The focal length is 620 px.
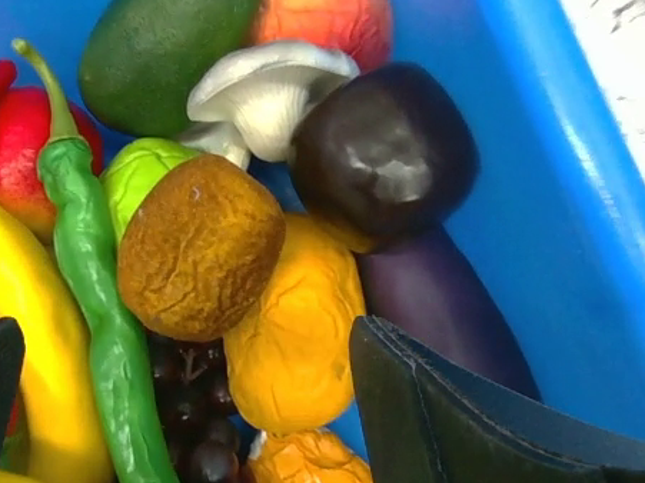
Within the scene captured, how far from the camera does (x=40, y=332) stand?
0.218 m

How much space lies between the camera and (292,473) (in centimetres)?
26.3

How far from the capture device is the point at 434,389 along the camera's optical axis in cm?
10.2

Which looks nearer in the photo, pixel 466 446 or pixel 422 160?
pixel 466 446

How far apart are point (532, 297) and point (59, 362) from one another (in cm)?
17.0

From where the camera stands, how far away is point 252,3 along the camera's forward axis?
0.222 metres

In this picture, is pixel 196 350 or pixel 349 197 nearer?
pixel 349 197

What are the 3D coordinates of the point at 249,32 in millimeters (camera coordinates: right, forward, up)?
(-28, 231, 78)

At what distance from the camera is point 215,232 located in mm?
194

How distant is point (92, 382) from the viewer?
0.223 metres

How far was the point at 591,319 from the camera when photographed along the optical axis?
18.2cm

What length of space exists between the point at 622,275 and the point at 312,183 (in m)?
0.096

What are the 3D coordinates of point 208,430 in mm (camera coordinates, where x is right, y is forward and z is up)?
(-48, 256, -80)

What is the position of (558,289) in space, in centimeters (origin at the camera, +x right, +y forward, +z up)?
(6.8, 19.6, -1.4)

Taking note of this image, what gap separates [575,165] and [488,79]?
3.9 centimetres

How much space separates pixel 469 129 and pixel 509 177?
0.025 metres

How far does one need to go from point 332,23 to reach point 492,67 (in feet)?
0.250

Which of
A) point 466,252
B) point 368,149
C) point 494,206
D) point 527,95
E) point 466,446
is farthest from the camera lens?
point 466,252

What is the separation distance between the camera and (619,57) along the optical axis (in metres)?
0.288

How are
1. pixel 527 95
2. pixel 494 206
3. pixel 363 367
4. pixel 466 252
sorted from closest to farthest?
1. pixel 363 367
2. pixel 527 95
3. pixel 494 206
4. pixel 466 252

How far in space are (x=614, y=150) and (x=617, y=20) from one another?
156 millimetres

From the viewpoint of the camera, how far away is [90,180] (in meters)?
0.228

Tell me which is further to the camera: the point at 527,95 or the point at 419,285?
the point at 419,285
